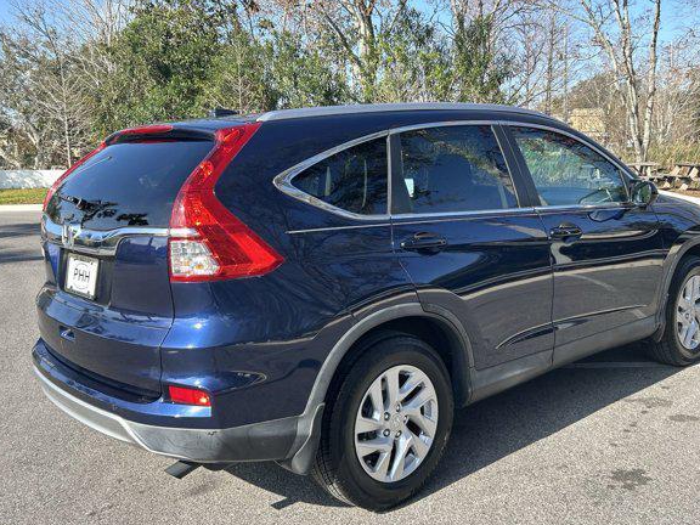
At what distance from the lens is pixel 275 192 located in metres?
2.57

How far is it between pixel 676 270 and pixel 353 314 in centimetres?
296

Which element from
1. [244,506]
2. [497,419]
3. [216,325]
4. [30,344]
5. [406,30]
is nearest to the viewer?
[216,325]

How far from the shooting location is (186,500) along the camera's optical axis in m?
3.05

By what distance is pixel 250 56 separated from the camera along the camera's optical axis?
59.9ft

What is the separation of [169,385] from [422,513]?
4.30 ft

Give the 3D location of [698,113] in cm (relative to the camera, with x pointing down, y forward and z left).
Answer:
(-760, 3193, -1778)

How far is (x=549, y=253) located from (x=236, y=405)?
198 centimetres

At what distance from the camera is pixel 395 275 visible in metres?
2.81

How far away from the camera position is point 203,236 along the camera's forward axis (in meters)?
2.40

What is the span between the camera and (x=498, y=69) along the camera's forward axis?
18.0 m

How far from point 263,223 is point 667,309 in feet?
10.8

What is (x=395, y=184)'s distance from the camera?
2999 mm

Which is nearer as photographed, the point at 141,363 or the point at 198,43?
the point at 141,363

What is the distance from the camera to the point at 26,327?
6270 millimetres

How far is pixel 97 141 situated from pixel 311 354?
25.9 metres

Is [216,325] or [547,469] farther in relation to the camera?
[547,469]

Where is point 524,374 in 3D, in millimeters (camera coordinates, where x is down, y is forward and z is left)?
(623, 3479, -966)

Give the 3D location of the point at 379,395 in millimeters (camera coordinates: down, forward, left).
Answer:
(596, 2825, -134)

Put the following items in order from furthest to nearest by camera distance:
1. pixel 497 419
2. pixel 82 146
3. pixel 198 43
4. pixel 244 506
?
pixel 82 146, pixel 198 43, pixel 497 419, pixel 244 506

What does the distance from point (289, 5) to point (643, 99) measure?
64.7ft

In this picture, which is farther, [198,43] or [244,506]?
[198,43]

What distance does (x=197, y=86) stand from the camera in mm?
20255
